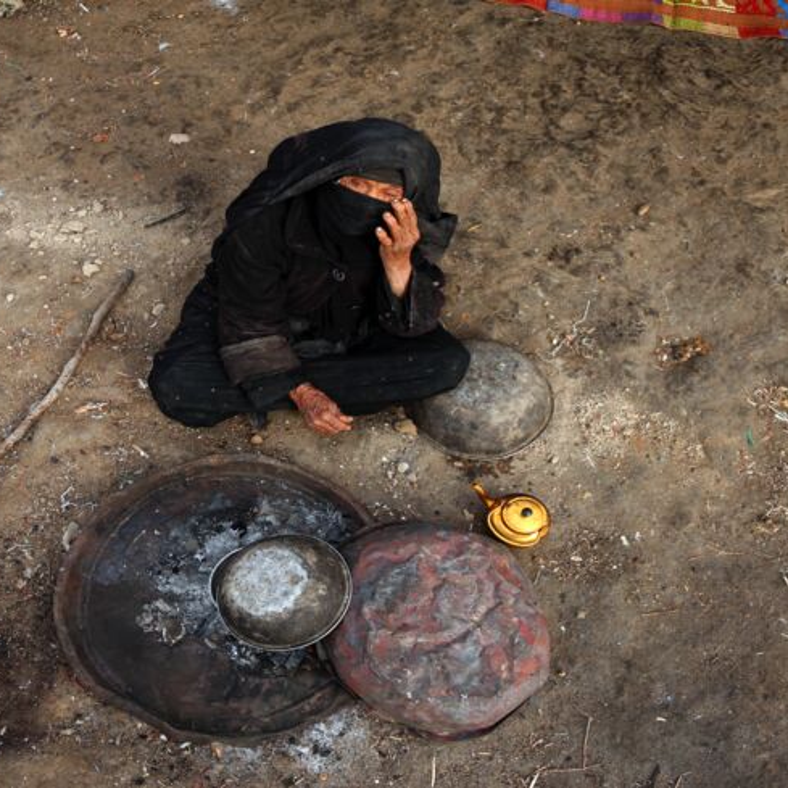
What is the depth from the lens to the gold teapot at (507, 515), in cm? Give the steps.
Opposite edges: (472, 485), (546, 536)
Physical size across the line of sight ≈ 34.0 cm
Apparent size = √((546 - 472)² + (536 - 485)²) = 90 px
Focal length ≈ 900 px
Distance = focal length × physical size / apparent size = 900 × 34.0 / 90 = 340.0 cm
